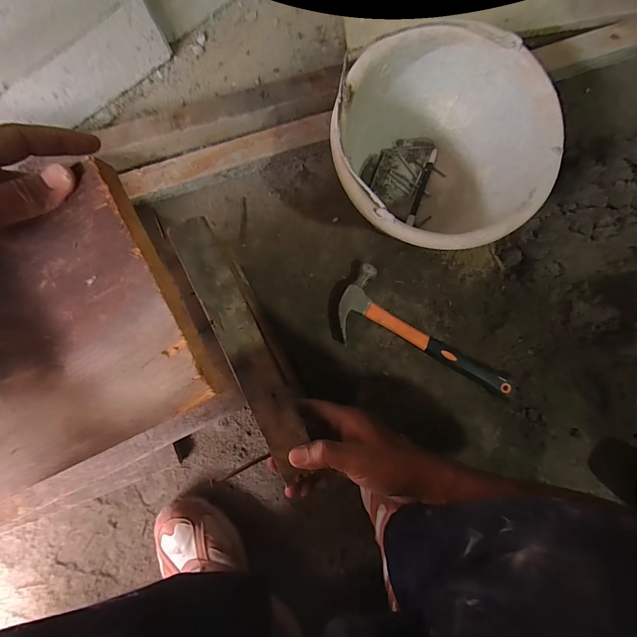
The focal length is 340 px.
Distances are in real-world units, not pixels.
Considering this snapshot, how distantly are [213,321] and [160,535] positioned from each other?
0.355 metres

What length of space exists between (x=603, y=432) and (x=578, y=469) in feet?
0.221

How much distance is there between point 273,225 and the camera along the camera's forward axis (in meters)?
0.538

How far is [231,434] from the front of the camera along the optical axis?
0.531 metres

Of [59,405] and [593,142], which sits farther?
[593,142]

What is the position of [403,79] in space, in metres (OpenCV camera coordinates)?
(0.108, -0.305, 0.440)

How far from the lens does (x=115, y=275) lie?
234 mm

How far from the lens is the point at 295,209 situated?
1.777ft

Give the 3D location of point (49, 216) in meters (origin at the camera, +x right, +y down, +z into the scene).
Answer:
(-0.183, -0.070, 0.235)

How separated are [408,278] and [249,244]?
0.829ft

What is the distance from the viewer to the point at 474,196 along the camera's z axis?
1.652ft

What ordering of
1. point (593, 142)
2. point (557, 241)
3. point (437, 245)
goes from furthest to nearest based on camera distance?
point (593, 142) → point (557, 241) → point (437, 245)

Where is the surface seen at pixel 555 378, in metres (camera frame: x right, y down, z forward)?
(0.358, 0.090, 0.519)

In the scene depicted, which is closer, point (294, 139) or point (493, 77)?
point (493, 77)

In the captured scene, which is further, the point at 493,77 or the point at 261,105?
the point at 261,105

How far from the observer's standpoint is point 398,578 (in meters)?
0.389

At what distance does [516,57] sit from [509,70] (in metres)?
0.013

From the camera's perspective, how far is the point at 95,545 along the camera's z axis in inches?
20.70

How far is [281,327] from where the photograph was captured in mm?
526

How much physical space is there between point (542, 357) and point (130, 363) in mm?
542

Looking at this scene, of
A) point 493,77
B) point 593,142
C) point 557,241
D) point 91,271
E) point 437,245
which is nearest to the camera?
point 91,271

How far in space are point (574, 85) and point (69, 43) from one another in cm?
74.3

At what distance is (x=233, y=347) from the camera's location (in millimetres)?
320
